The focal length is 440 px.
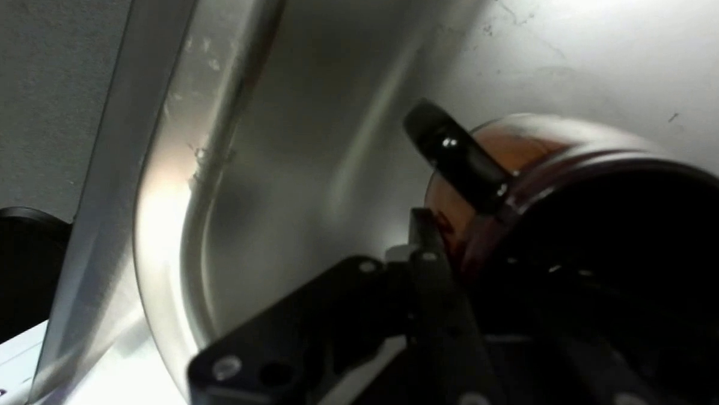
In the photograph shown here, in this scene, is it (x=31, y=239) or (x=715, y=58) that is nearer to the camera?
(x=715, y=58)

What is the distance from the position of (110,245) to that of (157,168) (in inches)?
2.35

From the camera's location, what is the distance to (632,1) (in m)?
0.230

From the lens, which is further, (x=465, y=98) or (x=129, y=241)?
(x=465, y=98)

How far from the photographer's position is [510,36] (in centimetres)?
25.2

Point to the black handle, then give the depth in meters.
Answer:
(458,156), 0.136 meters

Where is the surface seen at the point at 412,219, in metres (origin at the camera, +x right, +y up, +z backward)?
(0.019, -0.006, -0.163)

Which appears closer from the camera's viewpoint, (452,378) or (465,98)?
(452,378)

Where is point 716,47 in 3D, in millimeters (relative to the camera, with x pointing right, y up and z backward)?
(183, 80, -229)

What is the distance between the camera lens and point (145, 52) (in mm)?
180

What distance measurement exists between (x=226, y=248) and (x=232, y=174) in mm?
38

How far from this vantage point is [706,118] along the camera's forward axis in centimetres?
23.7

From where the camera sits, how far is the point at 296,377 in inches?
3.40

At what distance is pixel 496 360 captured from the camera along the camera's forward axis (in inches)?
3.60

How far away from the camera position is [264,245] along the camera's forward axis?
0.772ft

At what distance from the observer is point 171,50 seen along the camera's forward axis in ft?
0.579

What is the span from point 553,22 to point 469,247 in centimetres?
17.0

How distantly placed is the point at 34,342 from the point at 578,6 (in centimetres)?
47.6
